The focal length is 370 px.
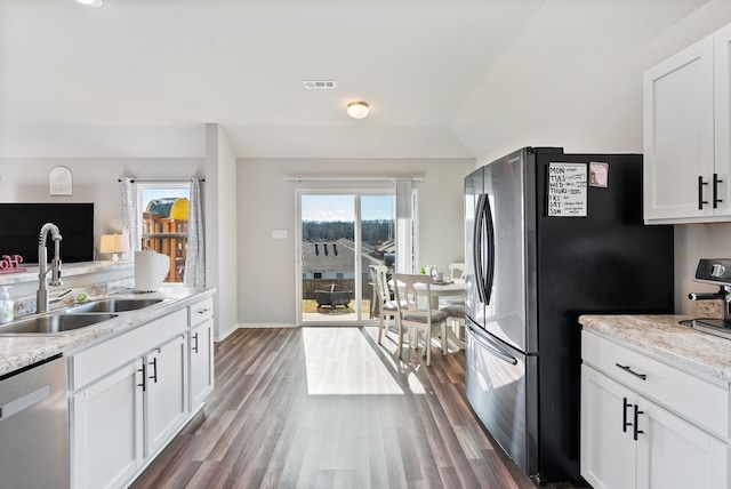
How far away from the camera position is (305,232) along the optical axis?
17.4ft

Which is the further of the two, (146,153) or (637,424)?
(146,153)

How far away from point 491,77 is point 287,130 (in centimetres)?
260

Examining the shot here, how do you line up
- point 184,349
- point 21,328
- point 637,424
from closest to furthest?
point 637,424, point 21,328, point 184,349

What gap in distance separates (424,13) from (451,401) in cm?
282

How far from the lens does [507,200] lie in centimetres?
203

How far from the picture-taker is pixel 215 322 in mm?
4484

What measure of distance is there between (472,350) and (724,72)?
1.96 meters

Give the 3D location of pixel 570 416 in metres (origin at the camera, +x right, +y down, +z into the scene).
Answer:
(1.05, 0.88, 1.86)

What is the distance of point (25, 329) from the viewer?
1.74 m

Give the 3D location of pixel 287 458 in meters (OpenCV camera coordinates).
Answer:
(-0.45, 1.23, 2.10)

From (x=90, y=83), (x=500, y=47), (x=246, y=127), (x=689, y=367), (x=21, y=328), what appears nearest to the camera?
(x=689, y=367)

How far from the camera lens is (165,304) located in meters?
2.12

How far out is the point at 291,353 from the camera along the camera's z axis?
4051 mm

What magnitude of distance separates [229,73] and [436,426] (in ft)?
11.1

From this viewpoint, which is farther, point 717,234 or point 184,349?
point 184,349

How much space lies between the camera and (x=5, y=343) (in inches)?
52.7

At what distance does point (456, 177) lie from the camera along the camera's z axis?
5320 millimetres

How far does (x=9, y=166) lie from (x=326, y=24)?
5571 millimetres

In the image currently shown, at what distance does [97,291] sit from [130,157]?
3.50 m

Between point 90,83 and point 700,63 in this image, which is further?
point 90,83

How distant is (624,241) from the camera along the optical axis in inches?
74.6

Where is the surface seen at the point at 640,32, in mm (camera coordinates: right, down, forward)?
(1593, -1229, 2117)
